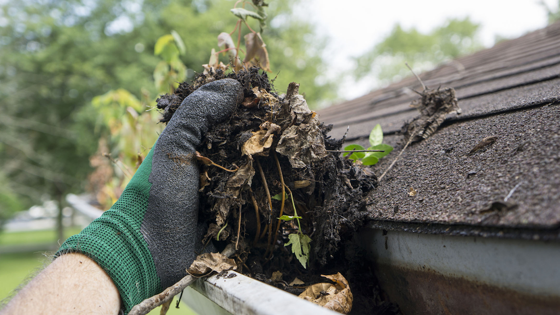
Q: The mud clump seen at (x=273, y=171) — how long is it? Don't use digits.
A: Nine inches.
